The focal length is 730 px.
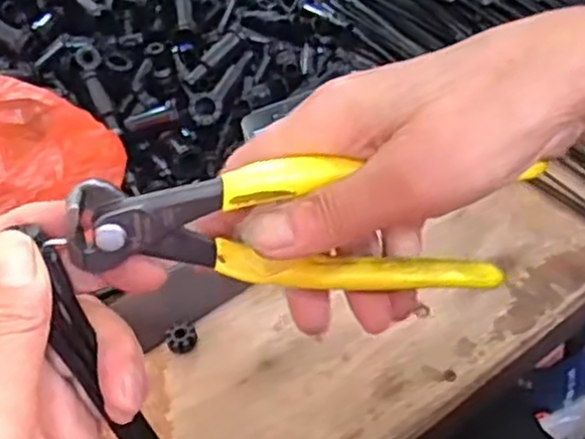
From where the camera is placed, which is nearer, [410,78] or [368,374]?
[410,78]

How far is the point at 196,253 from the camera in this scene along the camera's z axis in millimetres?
261

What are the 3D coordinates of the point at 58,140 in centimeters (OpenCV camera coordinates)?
(-14.9, -5.0, 47.3)

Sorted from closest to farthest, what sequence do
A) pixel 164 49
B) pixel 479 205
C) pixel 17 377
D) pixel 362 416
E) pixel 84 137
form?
pixel 17 377, pixel 362 416, pixel 84 137, pixel 479 205, pixel 164 49

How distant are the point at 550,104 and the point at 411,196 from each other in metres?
0.049

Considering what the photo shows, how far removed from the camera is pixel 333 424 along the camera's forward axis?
1.376ft

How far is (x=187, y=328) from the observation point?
1.516 feet

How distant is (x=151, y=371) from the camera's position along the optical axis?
1.511 feet

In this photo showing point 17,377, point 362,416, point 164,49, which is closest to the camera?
point 17,377

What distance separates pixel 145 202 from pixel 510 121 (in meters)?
0.119

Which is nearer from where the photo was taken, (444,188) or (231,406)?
(444,188)

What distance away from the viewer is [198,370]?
0.456 m

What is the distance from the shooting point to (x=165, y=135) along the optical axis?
570mm

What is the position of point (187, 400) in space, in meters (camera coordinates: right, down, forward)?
(-0.063, 0.109, 0.443)

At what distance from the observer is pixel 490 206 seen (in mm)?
539

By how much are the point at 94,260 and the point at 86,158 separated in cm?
25.9

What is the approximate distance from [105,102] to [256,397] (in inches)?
10.89

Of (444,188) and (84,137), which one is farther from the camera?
(84,137)

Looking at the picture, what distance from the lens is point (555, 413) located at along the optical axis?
3.196 ft

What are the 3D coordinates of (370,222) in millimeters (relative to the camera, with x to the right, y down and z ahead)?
(24, 1, 228)

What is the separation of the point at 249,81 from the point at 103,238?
387mm

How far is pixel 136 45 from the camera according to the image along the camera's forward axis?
0.629m
